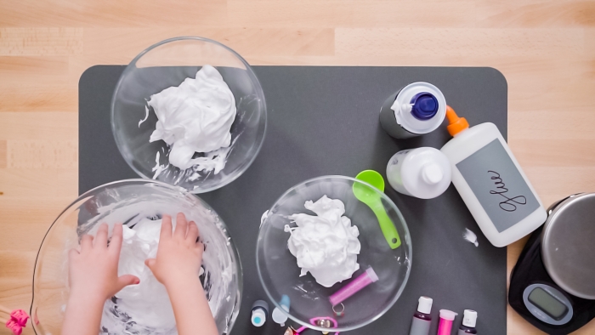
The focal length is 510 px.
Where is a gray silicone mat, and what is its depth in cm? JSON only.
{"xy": [344, 147], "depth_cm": 72.6}
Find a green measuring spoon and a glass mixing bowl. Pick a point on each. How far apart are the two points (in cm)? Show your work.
Green measuring spoon: pixel (376, 204), depth ~ 69.4 cm
Glass mixing bowl: pixel (171, 74), depth ~ 69.0 cm
Offset in the image plane ~ 32.8 cm
Depth offset = 69.4 - 69.0 = 0.4 cm
Distance = sqrt(offset in the image plane**2 + depth offset**2) = sqrt(32.8**2 + 0.4**2) = 32.8 cm
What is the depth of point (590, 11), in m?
0.73
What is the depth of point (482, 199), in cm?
70.1
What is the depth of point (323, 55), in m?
0.73
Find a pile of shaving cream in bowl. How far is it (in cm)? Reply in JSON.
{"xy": [195, 121], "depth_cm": 64.4}
